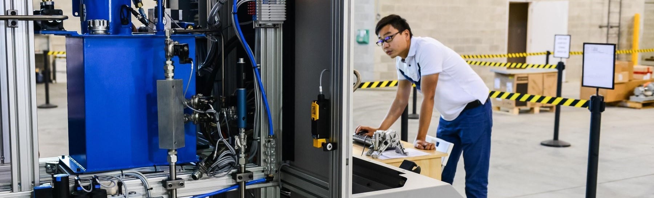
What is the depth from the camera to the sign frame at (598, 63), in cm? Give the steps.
Edges: (598, 43), (598, 88)
Physical size across the line of sight ≈ 29.9 cm
Size in the image = 88 − 43 = 45 px
Focal length ≈ 600 px
Depth = focal length × physical size ÷ size in the image = 600 × 29.9 ÷ 45 = 398.7 cm
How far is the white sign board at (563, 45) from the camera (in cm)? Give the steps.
Edges: (561, 34), (561, 58)
Physical size across the line of sight ≈ 28.0 cm
Size in the image = 58 − 34 = 24 px
Depth = focal length × physical size ÷ size in the image = 600 × 28.0 ÷ 24 = 700.0 cm
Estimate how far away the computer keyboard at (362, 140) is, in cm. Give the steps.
Edges: (352, 137), (372, 142)
Physical size across the line of sight ≈ 10.2 cm
Size in the image = √((372 − 352)² + (142 − 137)²) = 21 px
Depth = focal length × physical size ÷ size in the image = 600 × 10.2 ÷ 21 = 291.4 cm
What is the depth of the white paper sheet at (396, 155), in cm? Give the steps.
Edges: (377, 158), (429, 153)
Physical size across the line of sight ≈ 23.9 cm
Size in the image = √((429 − 377)² + (158 − 153)²) = 52 px
Depth = focal length × physical size ÷ size in the image = 600 × 23.9 ÷ 52 = 275.8 cm
